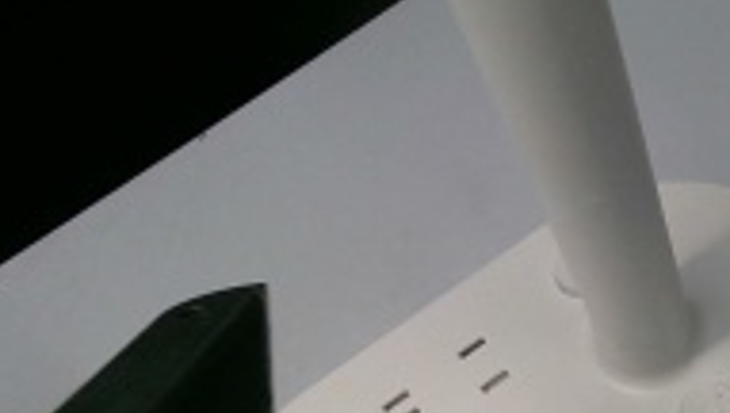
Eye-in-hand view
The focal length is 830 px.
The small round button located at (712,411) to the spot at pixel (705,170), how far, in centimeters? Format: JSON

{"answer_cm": 10.6}

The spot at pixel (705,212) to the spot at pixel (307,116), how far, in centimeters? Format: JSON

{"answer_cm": 19.4}

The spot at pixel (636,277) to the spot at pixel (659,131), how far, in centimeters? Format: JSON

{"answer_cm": 13.0}

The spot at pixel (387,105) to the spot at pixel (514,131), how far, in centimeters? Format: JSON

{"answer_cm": 21.3}

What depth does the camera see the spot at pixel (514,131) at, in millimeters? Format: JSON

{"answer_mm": 135}

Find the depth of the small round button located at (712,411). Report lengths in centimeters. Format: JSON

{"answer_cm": 17.6}

